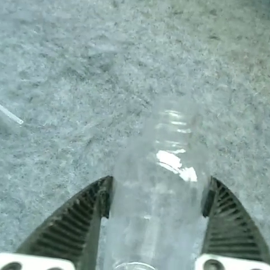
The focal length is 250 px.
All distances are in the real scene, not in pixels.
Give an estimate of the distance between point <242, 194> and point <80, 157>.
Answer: I'd say 125 millimetres.
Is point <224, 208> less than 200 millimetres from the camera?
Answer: Yes
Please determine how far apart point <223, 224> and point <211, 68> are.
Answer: Close to 159 millimetres.
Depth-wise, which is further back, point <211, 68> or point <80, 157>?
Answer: point <211, 68>
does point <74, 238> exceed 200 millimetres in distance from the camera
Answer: No
